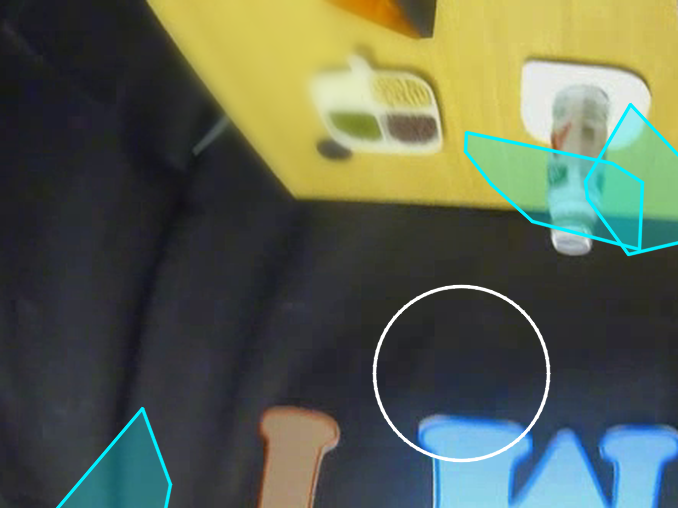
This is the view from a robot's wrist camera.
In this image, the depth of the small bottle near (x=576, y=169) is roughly 40.2 cm.
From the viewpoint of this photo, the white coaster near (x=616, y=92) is 43.9 cm away.
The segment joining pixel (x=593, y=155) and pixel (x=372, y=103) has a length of 27.0 cm.
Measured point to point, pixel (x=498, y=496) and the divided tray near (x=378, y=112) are 57.5 cm apart.
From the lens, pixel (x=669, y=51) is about 36.4 cm away.
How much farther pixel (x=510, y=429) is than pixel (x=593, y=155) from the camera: 18.9 cm.
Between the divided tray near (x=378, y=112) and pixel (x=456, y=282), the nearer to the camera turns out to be the divided tray near (x=378, y=112).
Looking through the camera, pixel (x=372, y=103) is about 56.7 cm away.
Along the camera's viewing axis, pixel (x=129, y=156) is 75.8 cm out.
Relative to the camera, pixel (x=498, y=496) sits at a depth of 56.4 cm.
